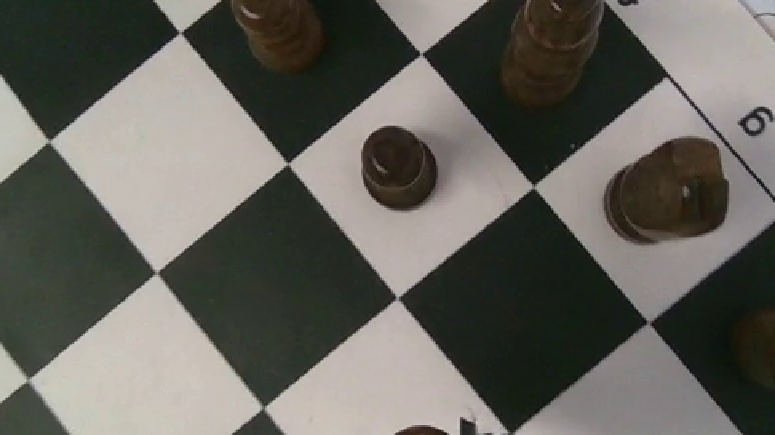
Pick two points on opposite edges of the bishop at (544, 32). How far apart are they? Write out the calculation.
Actual size ~ 1.5 cm
Edges: (514, 18), (592, 55)
Size in pixels = sqrt((592 - 514)**2 + (55 - 18)**2) = 86 px
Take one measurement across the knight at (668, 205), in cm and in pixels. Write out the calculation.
Actual size ~ 1.5 cm
Edges: (655, 150), (677, 237)
Size in pixels = sqrt((677 - 655)**2 + (237 - 150)**2) = 90 px
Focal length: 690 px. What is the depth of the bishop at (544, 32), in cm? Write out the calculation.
Depth = focal length * actual size / size in pixels = 690 * 1.5 / 86 = 12.0 cm
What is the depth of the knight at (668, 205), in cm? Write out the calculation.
Depth = focal length * actual size / size in pixels = 690 * 1.5 / 90 = 11.5 cm
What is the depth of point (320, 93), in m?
0.148
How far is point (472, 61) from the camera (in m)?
0.147
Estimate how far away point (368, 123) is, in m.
0.147
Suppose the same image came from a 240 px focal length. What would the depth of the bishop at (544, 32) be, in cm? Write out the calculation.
Depth = focal length * actual size / size in pixels = 240 * 1.5 / 86 = 4.2 cm
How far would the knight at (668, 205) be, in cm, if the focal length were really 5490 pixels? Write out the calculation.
Depth = focal length * actual size / size in pixels = 5490 * 1.5 / 90 = 91.5 cm
